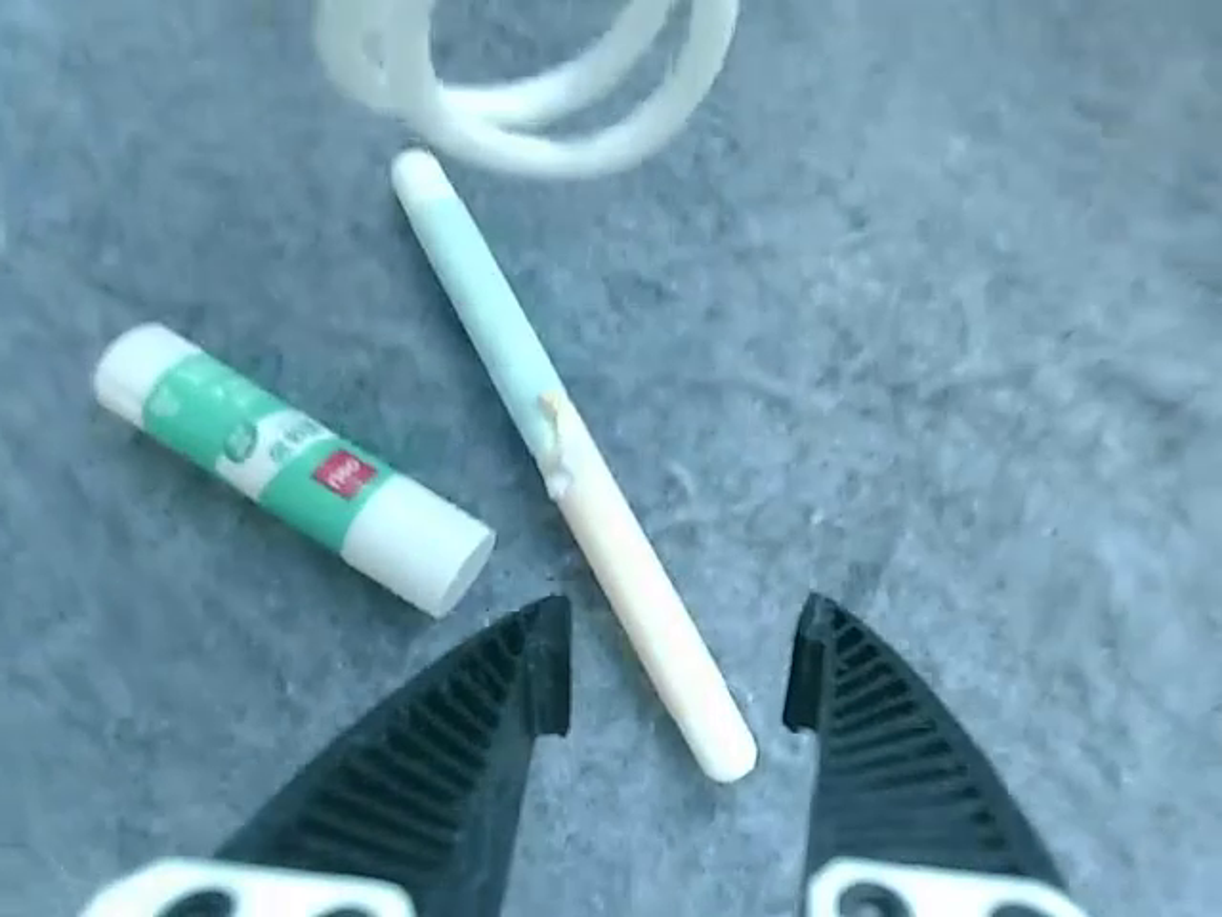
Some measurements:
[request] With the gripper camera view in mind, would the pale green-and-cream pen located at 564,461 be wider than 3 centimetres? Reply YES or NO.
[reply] NO
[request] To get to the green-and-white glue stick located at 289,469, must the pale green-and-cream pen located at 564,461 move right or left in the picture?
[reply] left
